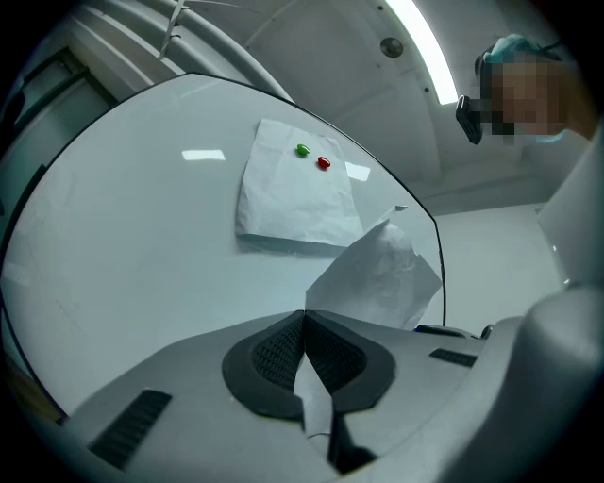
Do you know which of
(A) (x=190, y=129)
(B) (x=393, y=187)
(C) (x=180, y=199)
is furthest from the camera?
(B) (x=393, y=187)

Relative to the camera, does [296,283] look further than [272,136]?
No

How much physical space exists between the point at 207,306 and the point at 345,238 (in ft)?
0.690

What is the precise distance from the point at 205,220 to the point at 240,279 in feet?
0.280

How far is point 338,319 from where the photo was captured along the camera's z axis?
0.297 feet

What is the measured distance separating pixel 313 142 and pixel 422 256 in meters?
0.436

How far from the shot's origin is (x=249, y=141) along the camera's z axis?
225 millimetres

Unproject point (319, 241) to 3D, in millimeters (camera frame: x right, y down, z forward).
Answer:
(22, 1, 199)

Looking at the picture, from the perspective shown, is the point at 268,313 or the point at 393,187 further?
the point at 393,187

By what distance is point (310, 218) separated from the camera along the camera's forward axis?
0.688 feet

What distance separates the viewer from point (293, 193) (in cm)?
21.5

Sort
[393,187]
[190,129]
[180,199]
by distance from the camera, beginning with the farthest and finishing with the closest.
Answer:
[393,187], [190,129], [180,199]

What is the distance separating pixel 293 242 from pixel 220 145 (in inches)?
8.30

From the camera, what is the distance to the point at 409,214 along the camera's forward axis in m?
0.396

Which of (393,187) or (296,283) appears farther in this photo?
(393,187)

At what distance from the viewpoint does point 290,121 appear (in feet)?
1.003

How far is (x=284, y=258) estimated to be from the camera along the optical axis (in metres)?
0.182

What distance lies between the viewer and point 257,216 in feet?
0.572

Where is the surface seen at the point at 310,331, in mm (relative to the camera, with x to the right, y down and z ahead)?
(5, 67, 96)

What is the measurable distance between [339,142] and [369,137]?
1.799 m

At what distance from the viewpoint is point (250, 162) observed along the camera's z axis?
0.206 m

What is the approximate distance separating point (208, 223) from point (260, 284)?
0.099 m

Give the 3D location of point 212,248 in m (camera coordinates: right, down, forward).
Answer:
(-0.105, 0.008, 0.149)
